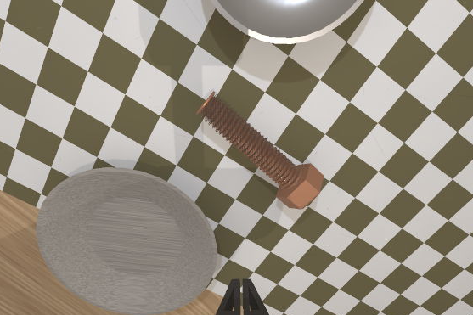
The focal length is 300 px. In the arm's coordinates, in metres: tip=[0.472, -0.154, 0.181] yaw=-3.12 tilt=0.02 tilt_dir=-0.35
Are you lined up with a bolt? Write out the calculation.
Bolt: at (265, 155)
Spot straight below the gripper: (241, 176)
Error right in the picture ≈ 0.018 m
Error up in the picture ≈ 0.025 m
Picture right, in the arm's axes = (cos(yaw), sin(yaw)) = (cos(-3.12), sin(-3.12)) = (-1.000, -0.022)
Picture up, in the arm's axes = (-sin(yaw), cos(yaw)) = (0.022, -1.000)
Move = error right × picture right + error up × picture up = 0.018 × (-1.000, -0.022) + 0.025 × (0.022, -1.000) = (-0.017, -0.025) m
New position = tip + move = (0.472, -0.154) + (-0.017, -0.025) = (0.455, -0.179) m
Length of the move = √((-0.017)² + (-0.025)²) = 0.030 m
Lined up (within 0.02 m)? 0.030 ≥ 0.02, so no
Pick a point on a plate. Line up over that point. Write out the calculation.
Plate: at (126, 241)
Spot straight below the gripper: (241, 176)
Error right in the picture ≈ -0.101 m
Error up in the picture ≈ -0.057 m
Picture right, in the arm's axes = (cos(yaw), sin(yaw)) = (cos(-3.12), sin(-3.12)) = (-1.000, -0.022)
Picture up, in the arm's axes = (-sin(yaw), cos(yaw)) = (0.022, -1.000)
Move = error right × picture right + error up × picture up = -0.101 × (-1.000, -0.022) + (-0.057) × (0.022, -1.000) = (0.100, 0.059) m
New position = tip + move = (0.472, -0.154) + (0.100, 0.059) = (0.572, -0.095) m
Length of the move = √(0.100² + 0.059²) = 0.116 m
Lined up to begin with (within 0.02 m)? 0.116 ≥ 0.02, so no
